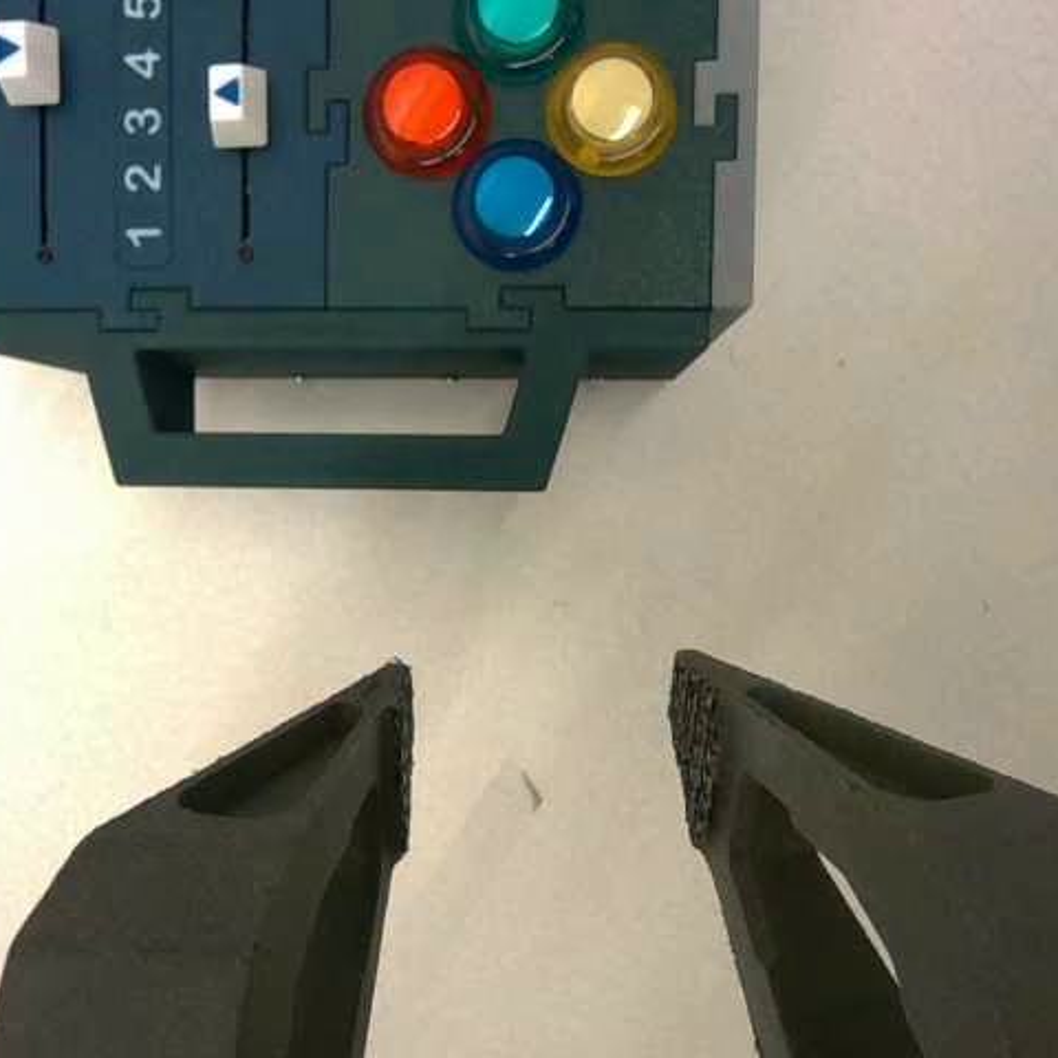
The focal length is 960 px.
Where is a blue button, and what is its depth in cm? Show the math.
Pixel: (516, 201)
Opposite edges: (517, 142), (517, 270)
Apparent size = 270 - 142 = 128 px
Actual size: about 3.1 cm
Depth = focal length * actual size / apparent size = 960 * 3.1 / 128 = 23.2 cm
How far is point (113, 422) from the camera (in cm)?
25.4
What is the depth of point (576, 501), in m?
0.330
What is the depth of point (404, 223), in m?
0.244
